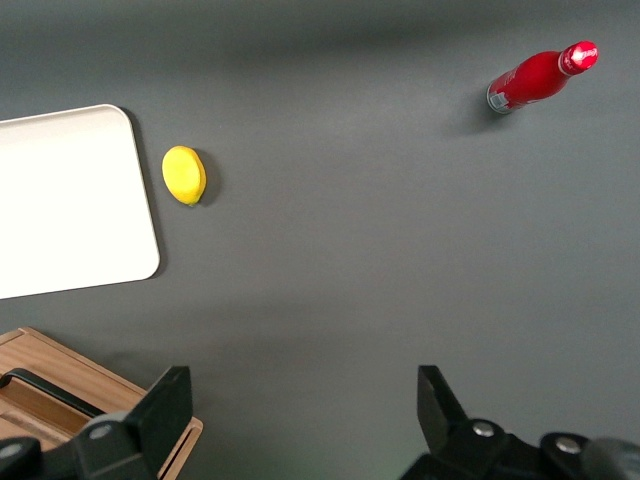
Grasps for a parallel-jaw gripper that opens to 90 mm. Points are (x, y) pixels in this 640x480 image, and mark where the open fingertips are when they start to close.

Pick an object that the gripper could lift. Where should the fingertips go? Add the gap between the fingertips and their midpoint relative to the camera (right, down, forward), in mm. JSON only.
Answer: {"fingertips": [[160, 169], [215, 172]], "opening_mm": 85, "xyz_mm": [-206, -105, 582]}

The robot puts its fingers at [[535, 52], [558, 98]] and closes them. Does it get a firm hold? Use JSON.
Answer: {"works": false, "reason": "slips"}

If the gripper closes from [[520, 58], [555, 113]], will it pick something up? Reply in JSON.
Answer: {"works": false, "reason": "misses"}

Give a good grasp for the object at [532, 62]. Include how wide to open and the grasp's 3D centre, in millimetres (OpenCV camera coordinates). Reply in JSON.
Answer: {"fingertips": [[539, 42], [577, 96]], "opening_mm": 74, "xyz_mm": [262, -191, 426]}

